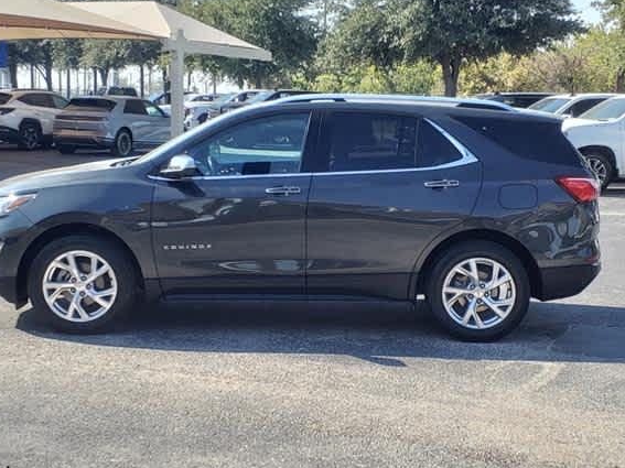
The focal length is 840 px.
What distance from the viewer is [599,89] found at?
123 feet

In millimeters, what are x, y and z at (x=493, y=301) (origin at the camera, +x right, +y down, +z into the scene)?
(1342, 499, 6233)

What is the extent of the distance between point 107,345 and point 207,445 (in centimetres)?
199

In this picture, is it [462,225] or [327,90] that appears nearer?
[462,225]

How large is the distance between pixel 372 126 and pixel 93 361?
8.69 feet

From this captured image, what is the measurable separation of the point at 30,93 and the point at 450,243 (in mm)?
20583

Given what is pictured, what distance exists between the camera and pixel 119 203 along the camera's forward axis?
6.20m

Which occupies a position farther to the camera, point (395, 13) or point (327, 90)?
point (327, 90)

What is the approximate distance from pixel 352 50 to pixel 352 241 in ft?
72.7

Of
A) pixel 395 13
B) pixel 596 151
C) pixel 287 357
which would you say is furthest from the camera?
pixel 395 13

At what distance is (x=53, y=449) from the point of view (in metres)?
4.34

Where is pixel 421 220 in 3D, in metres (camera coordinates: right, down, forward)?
(0.80, -0.10, 6.14)

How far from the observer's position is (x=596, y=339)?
6.37 metres

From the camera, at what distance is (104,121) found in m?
22.3

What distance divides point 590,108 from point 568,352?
39.3 ft

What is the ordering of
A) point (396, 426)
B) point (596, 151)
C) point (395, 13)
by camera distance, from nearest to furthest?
1. point (396, 426)
2. point (596, 151)
3. point (395, 13)

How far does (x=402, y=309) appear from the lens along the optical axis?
7225mm

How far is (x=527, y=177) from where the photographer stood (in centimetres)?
622

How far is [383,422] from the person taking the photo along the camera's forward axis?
471 centimetres

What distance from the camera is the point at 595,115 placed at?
1617 cm

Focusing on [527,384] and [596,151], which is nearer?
[527,384]

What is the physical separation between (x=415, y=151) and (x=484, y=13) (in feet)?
66.7

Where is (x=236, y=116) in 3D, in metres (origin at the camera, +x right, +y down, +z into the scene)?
(-0.58, -0.89, 6.36)
